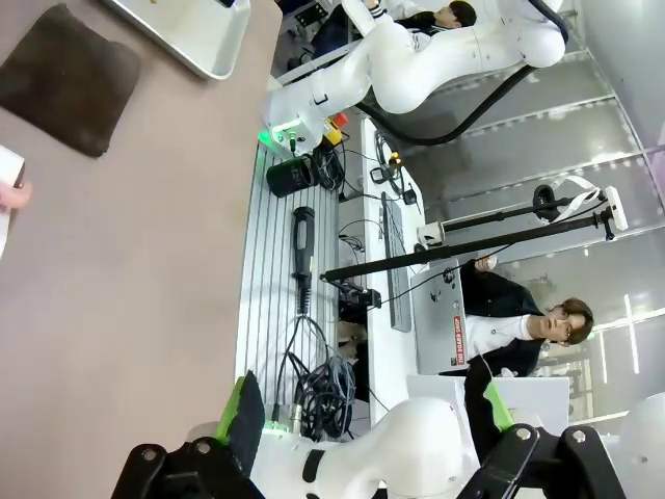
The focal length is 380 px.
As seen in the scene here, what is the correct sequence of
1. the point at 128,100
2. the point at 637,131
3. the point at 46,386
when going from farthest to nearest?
the point at 637,131, the point at 128,100, the point at 46,386

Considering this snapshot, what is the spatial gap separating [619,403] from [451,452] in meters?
2.69

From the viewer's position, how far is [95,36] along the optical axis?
1.081 ft

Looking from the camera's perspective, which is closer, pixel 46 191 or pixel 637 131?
pixel 46 191

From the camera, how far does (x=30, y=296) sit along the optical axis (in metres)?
0.27

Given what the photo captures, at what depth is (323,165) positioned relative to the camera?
105.3 centimetres

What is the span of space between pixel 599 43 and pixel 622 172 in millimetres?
1356

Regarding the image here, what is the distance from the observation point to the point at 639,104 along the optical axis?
218.5cm

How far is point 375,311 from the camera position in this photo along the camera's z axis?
3.256 ft

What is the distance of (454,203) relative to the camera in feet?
9.99

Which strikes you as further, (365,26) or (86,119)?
(365,26)

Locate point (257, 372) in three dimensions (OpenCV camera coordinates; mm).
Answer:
(-150, 231, 708)

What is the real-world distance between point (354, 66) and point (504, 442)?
841 millimetres

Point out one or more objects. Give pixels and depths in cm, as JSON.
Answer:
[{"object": "cloth", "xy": [68, 64], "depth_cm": 30.8}, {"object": "table", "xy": [126, 313], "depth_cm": 35.8}]

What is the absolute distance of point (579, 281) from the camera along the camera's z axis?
243.9 centimetres

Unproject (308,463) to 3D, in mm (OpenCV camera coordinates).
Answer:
(-38, 312, 507)

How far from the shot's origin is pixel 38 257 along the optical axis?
28.0 cm

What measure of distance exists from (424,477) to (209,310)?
1.146 ft
